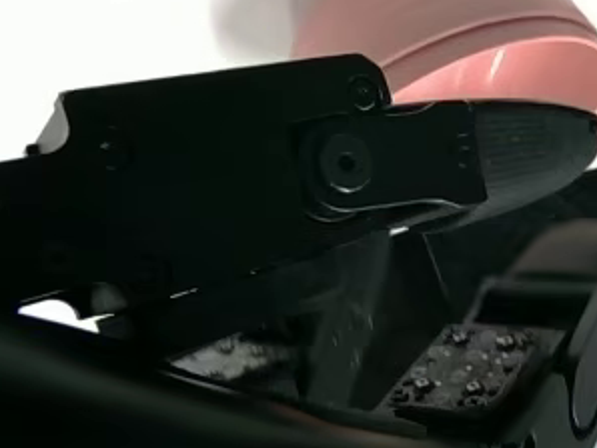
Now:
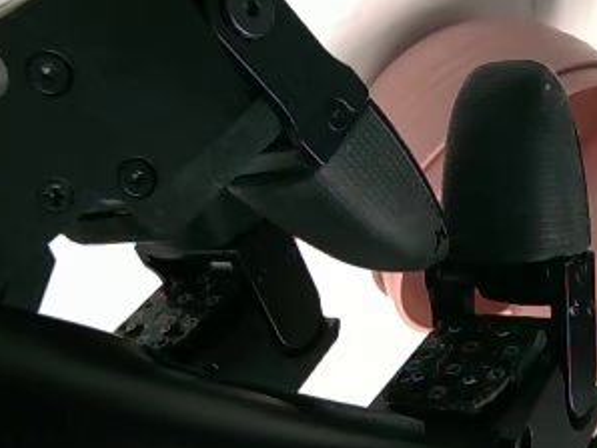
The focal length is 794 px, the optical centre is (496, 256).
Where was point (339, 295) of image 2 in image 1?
hidden
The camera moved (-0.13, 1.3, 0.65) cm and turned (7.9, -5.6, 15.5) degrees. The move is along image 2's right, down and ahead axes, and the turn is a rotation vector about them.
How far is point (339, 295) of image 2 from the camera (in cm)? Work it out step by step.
Match in image 1: hidden, so can't triangulate
Depth ≈ 42.9 cm
